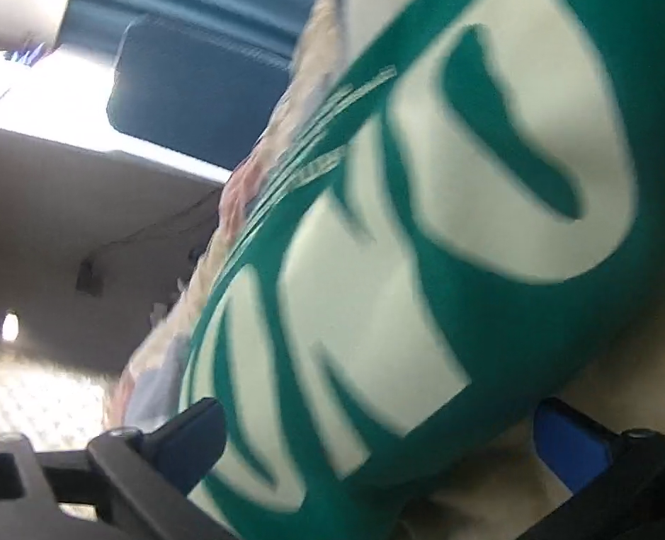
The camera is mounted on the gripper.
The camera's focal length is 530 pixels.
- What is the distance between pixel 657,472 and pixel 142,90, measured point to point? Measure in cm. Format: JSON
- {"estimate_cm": 164.5}
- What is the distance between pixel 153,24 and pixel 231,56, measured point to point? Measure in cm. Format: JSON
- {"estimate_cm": 26.3}
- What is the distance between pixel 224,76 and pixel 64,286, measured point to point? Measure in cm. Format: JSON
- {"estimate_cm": 94.9}
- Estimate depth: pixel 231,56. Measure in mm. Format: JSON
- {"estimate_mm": 1401}
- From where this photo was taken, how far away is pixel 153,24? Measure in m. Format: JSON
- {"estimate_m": 1.358}
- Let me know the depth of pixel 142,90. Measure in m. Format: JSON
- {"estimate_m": 1.471}
